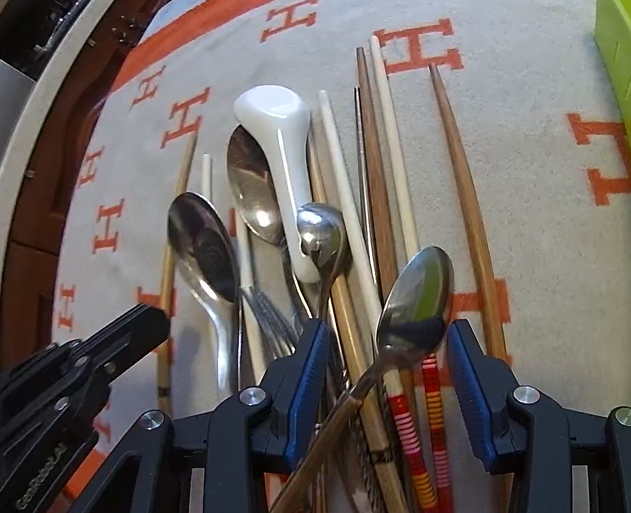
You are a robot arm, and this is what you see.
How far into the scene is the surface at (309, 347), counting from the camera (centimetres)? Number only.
10.4

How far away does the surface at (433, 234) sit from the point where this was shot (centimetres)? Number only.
13.3

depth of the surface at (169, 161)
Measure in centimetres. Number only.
23.6

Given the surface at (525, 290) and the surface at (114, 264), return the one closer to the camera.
surface at (525, 290)

